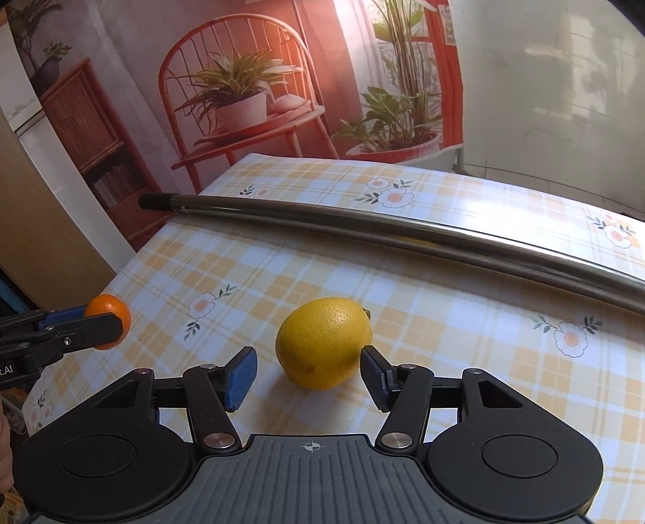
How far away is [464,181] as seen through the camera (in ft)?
1.010

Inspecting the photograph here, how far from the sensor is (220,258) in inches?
12.74

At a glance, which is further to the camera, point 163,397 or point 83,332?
point 83,332

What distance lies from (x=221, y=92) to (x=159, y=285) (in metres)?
0.607

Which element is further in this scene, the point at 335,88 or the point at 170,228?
the point at 335,88

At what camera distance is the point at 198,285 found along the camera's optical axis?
0.303m

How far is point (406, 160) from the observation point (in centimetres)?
90.4

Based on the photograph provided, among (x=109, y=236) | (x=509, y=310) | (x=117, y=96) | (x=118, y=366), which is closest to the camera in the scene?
(x=509, y=310)

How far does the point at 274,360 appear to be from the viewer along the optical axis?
221 mm

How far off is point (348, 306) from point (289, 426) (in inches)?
3.50

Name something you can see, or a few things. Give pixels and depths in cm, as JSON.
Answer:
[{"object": "checked tablecloth", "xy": [281, 258], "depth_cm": 29.6}, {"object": "yellow lemon", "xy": [323, 343], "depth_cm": 16.2}]

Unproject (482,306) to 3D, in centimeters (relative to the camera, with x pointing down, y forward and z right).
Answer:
(1.8, 19.9, 13.1)

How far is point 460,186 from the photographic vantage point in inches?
11.93

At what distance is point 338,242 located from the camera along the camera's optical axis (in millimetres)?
287

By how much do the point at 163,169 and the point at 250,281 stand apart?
0.684m

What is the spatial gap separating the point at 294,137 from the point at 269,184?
18.35 inches

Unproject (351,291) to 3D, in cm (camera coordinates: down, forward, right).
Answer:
(0.8, 24.5, 3.5)

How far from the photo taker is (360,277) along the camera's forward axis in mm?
252
